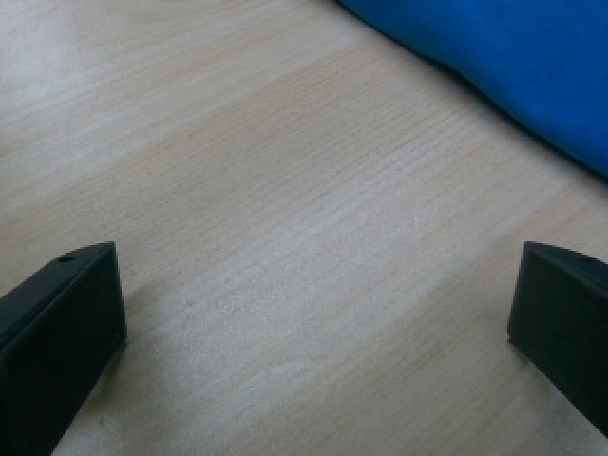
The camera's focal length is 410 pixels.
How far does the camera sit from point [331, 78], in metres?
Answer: 0.137
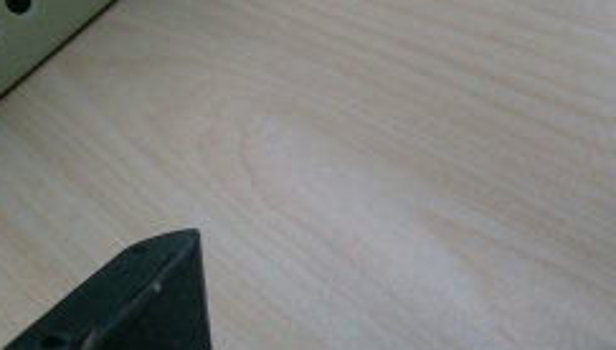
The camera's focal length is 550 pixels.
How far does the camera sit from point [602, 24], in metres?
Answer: 0.165
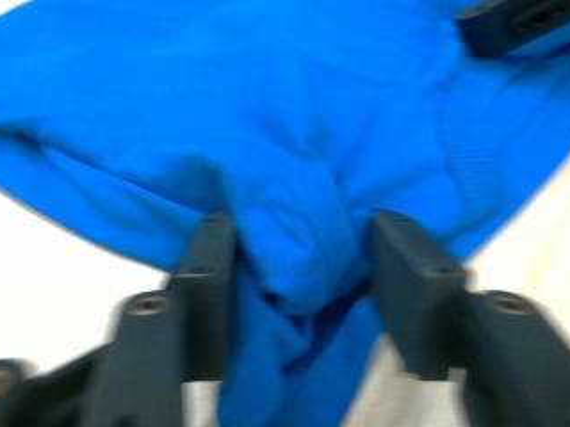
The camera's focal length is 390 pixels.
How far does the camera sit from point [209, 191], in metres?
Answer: 0.107
